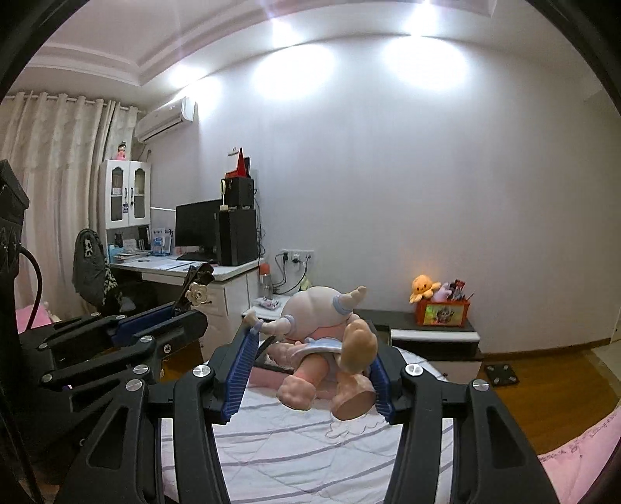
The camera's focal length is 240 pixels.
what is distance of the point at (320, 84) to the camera 1.37 metres
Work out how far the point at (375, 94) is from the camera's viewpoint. 1.28 metres
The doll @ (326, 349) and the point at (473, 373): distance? 1.48 metres
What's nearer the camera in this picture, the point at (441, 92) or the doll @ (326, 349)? the doll @ (326, 349)
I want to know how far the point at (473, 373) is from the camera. 1.03 metres
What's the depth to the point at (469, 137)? 1.13 metres
